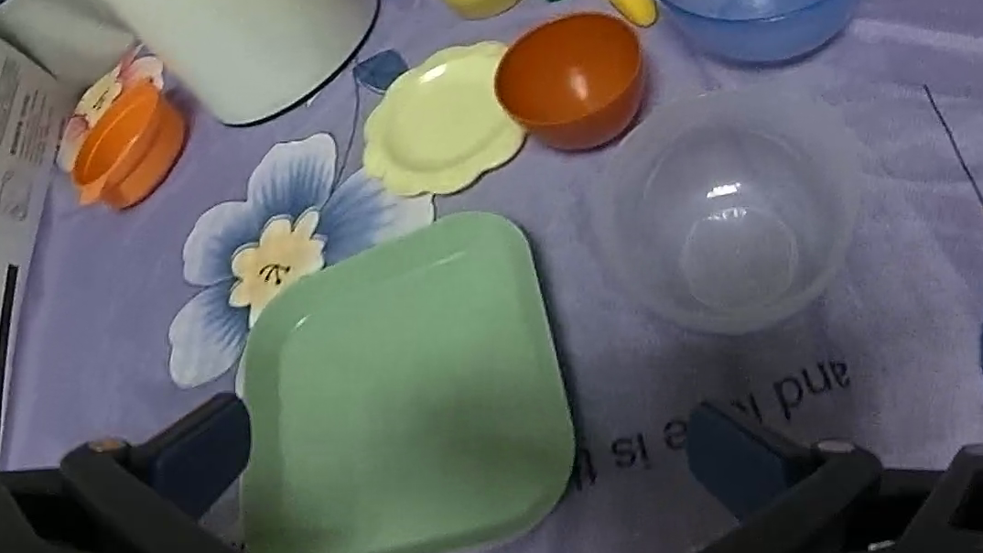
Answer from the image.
Jaw opening for the red-brown bowl? Use cm. Answer in JSON. Answer: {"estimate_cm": 6.4}
